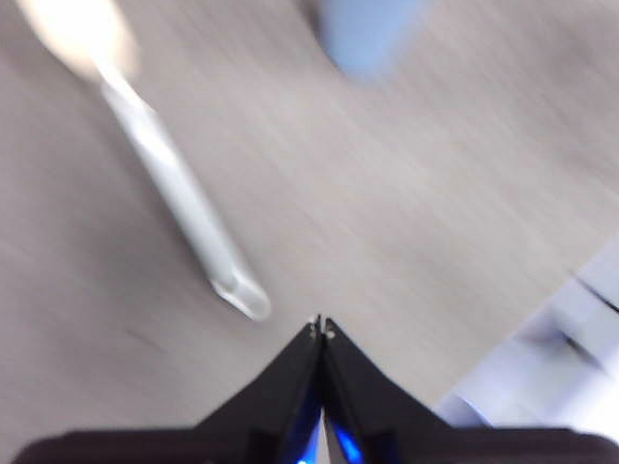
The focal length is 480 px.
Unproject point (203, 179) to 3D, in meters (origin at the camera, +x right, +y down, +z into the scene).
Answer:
(-0.077, -0.038, 0.355)

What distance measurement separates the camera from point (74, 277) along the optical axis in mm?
315

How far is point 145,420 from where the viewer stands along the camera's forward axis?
288 millimetres

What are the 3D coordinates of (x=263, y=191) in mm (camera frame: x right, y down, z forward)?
(-34, -29, 357)

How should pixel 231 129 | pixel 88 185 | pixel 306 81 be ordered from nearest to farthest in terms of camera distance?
1. pixel 88 185
2. pixel 231 129
3. pixel 306 81

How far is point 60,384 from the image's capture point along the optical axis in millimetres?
290

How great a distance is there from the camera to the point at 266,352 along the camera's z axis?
31.3 cm

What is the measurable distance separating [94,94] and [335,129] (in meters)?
0.182

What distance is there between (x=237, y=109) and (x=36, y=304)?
195 millimetres

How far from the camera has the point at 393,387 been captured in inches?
3.64

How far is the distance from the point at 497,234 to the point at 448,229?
40mm

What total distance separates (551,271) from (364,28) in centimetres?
22.8

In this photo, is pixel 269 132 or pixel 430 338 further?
pixel 269 132

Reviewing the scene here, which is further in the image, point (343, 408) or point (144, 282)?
point (144, 282)

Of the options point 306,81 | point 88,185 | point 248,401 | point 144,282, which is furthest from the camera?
point 306,81

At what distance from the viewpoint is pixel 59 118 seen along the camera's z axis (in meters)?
0.357

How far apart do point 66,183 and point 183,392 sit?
164 millimetres

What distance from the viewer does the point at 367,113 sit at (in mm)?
398

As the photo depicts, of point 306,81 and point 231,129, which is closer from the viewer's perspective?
point 231,129

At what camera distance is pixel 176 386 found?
0.298 metres

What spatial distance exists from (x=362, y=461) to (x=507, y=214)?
343 mm

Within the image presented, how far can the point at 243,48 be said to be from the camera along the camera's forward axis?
1.328ft

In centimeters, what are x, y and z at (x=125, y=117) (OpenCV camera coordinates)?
(-12.8, -8.0, 34.3)
